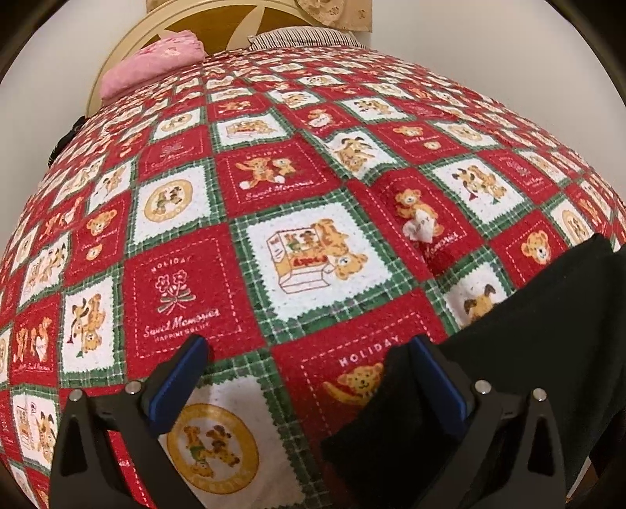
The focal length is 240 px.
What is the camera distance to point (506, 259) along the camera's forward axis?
12.3 cm

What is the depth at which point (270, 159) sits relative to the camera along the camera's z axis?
202 mm

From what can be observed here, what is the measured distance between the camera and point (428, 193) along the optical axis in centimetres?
16.5

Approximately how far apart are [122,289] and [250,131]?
0.681 feet

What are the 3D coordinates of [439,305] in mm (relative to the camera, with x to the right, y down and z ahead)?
(78, 23, 124)

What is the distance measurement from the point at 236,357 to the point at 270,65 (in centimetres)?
72.4

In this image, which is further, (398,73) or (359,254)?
(398,73)

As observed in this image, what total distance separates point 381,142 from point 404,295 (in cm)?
16.9

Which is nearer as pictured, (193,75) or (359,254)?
(359,254)

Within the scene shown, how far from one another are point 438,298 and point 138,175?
0.302 meters

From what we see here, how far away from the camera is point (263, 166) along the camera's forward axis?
0.197 m

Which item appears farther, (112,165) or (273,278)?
(112,165)

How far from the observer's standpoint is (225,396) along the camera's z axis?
0.103m

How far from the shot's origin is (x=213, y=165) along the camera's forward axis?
0.655ft

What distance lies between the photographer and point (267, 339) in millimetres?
120

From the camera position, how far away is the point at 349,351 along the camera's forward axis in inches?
4.52

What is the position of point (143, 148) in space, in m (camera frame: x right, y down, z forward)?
(-0.216, -0.157, 0.236)
